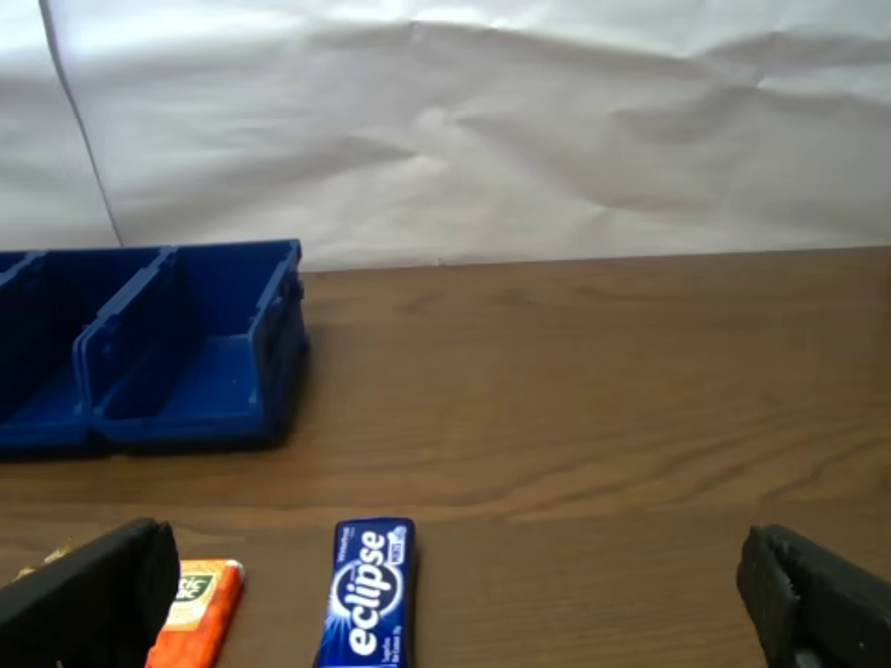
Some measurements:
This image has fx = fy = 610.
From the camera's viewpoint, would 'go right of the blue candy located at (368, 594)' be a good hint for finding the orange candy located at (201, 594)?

no

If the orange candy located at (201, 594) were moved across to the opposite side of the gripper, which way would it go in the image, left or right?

right

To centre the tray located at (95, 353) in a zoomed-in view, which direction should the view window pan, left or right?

left

